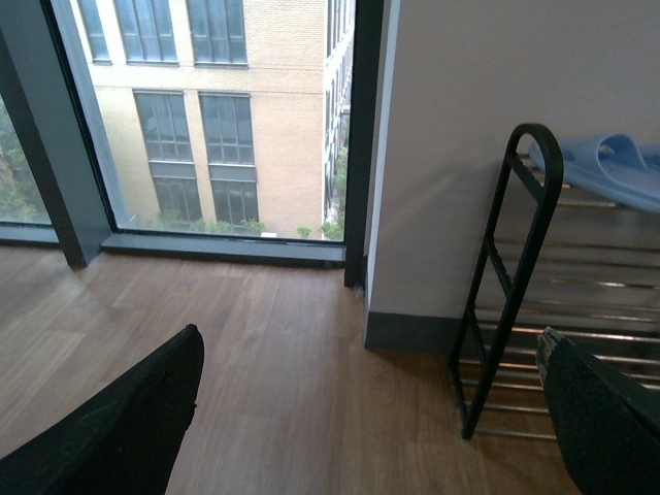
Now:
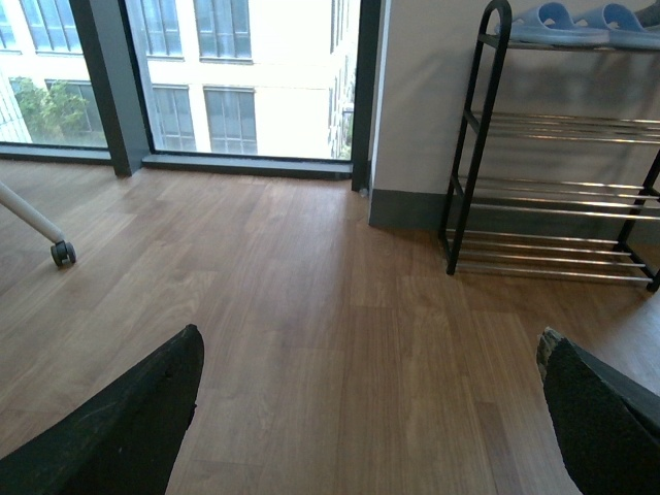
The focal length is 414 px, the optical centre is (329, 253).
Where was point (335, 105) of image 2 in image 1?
[329, 110]
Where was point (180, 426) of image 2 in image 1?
on the gripper
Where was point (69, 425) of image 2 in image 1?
on the gripper
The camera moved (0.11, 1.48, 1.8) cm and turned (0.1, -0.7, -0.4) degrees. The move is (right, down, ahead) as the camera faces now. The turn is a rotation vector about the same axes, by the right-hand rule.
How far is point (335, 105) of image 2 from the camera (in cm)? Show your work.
In image 1: (329, 110)
Lens distortion: small
Corrected for the turn = (329, 110) rotated by (-0.1, 0.7, 0.4) degrees = (335, 111)
Shift in y = 111 - 105 = 6 px, too small to triangulate
Depth ≈ 155.0 cm
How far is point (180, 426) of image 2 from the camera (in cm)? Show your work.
In image 1: it moves with the camera, so can't triangulate
Depth ≈ 8.9 cm
